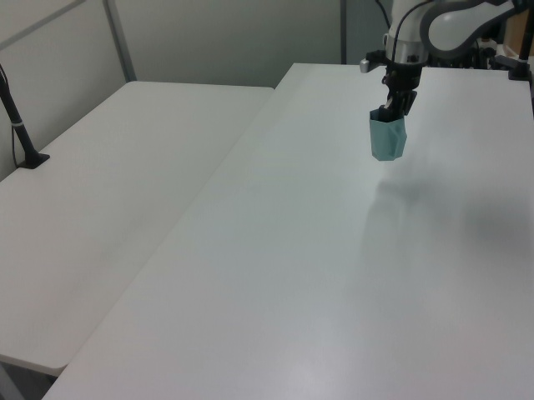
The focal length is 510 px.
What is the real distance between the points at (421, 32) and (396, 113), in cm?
23.5
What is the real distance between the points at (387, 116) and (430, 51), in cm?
20.7
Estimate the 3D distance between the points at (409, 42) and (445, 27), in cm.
13.8
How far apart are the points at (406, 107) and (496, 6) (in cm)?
32.3
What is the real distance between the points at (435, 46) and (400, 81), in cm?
16.4
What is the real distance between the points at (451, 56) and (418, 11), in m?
0.124
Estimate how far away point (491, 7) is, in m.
0.871
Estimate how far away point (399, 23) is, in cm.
102.6
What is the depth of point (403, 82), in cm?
108.8
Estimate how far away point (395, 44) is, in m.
1.049
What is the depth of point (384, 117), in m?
1.147
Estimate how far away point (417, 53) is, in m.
1.046
